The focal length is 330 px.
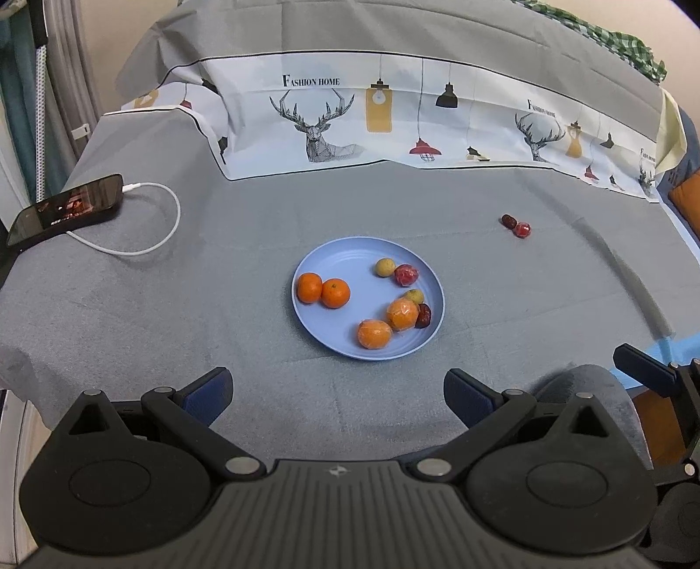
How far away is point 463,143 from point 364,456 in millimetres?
725

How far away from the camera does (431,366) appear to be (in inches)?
14.78

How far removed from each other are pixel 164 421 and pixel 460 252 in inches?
19.76

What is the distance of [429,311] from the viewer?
40.4 cm

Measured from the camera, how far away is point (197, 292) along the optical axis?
0.368 m

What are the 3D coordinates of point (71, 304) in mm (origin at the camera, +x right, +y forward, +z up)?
(-242, 217, -12)

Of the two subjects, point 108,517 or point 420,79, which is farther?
point 420,79

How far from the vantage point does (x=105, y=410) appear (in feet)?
0.233

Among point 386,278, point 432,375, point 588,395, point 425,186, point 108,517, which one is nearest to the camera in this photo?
point 108,517

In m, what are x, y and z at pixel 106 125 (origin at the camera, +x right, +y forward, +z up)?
(-0.401, 0.393, 0.283)

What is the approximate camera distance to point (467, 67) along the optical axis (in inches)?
23.08

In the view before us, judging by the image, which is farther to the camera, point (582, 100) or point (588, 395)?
point (582, 100)

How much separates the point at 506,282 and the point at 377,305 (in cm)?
22.2

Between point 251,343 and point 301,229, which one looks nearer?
point 251,343

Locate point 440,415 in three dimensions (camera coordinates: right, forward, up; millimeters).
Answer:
(113, 338, -141)

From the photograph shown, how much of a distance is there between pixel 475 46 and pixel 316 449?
85.1 centimetres

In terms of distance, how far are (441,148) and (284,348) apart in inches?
23.71

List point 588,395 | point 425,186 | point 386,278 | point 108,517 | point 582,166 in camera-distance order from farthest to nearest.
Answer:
point 582,166 > point 425,186 > point 386,278 > point 588,395 > point 108,517

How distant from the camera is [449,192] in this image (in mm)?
601

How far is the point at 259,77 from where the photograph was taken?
0.563 m

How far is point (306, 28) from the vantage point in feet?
1.712

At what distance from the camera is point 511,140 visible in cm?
71.5

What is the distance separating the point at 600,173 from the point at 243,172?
1.069 meters
